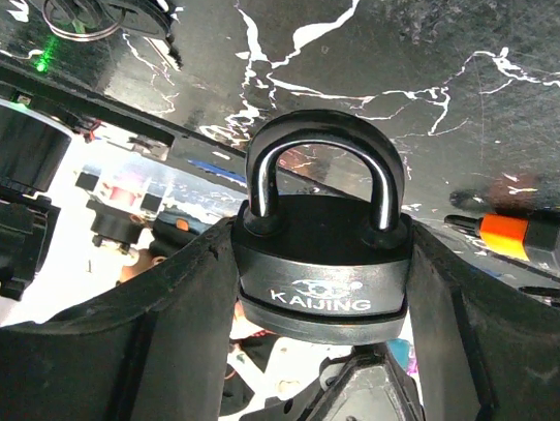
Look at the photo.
Question: Would you mind estimating how wide the padlock at pixel x=322, y=247 is?
A) 3.0 centimeters
B) 5.4 centimeters
Answer: B)

Question: Give me the range from the camera to the key at pixel x=146, y=22.
A) 14.8 centimeters
B) 7.9 centimeters
Answer: A)

Question: How far off is the padlock at pixel x=322, y=247 from whoever took this picture?
A) 3.4 centimeters
B) 13.2 centimeters
C) 6.7 centimeters
D) 25.9 centimeters
Answer: B)

